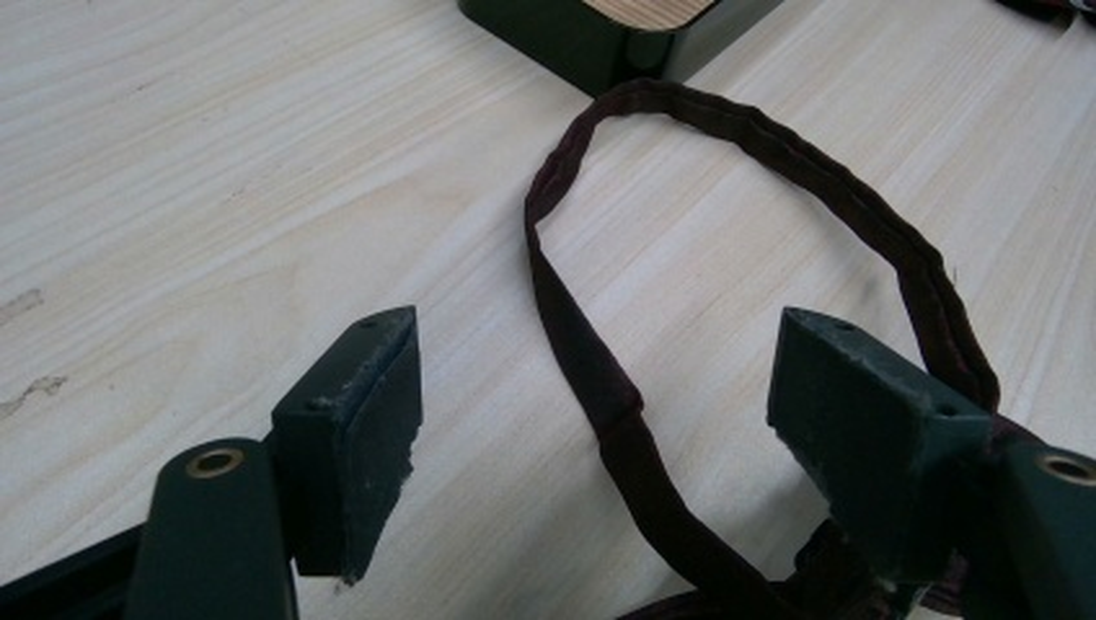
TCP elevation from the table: 3.3 centimetres.
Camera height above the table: 13.4 centimetres.
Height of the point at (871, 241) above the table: 0.0 centimetres.
